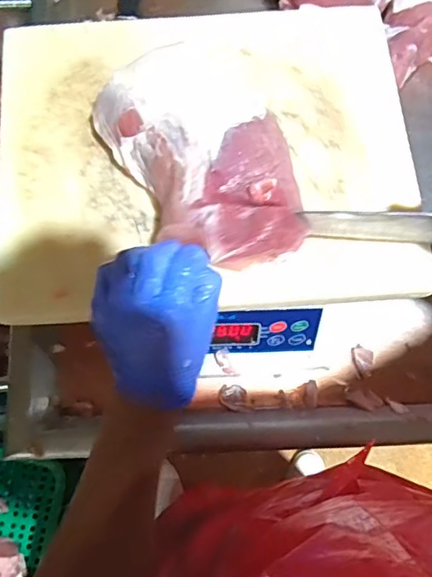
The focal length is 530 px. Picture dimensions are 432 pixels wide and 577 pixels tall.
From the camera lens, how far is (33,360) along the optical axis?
580 mm

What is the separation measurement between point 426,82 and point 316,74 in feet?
1.04

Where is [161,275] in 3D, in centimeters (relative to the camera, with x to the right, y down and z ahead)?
(-3.7, -0.9, 35.5)

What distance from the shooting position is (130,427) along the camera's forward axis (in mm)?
393

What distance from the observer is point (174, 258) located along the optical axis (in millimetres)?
365

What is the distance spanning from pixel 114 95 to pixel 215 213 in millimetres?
146

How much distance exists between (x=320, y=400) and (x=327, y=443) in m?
0.05

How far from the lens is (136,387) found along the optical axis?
0.39 metres

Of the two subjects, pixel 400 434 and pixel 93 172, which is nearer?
pixel 93 172

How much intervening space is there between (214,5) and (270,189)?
19.22 inches

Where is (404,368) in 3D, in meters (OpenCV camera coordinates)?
(0.221, 0.094, 0.620)

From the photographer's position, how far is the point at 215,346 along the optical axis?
1.790 feet

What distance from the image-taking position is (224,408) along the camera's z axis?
58.9cm

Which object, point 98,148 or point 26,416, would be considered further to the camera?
point 26,416

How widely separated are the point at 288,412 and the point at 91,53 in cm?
43.0

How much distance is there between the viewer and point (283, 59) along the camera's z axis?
53.0 cm

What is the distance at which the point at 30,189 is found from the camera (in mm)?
470

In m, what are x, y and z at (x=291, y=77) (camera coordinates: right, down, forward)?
(0.073, -0.204, 0.520)

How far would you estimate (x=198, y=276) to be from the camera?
0.38 metres

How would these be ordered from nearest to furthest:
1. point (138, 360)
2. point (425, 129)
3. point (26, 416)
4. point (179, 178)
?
point (138, 360), point (179, 178), point (26, 416), point (425, 129)

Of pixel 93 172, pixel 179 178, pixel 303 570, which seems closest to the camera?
pixel 303 570

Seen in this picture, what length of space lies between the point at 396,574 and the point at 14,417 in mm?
451

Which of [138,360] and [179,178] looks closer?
[138,360]
